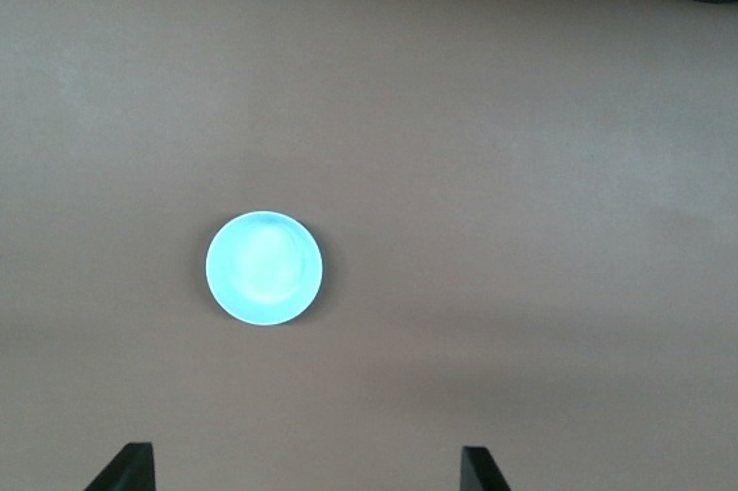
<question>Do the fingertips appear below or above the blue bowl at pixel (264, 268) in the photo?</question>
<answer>Below</answer>
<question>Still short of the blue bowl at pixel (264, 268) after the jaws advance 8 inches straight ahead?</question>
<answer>Yep</answer>
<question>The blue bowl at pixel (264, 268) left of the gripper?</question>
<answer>Yep</answer>
